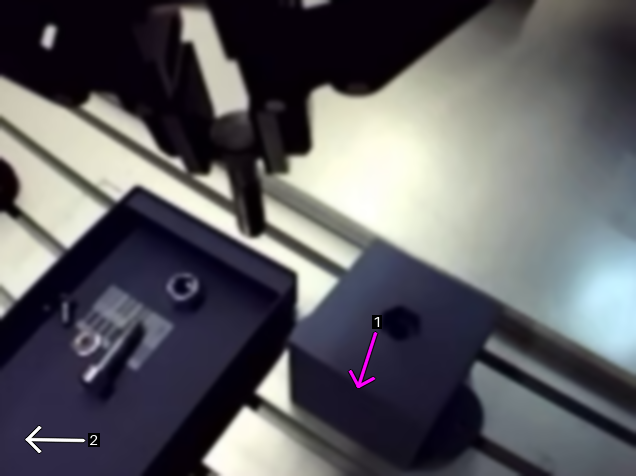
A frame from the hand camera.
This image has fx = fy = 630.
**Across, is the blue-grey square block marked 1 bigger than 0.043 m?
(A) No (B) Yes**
B

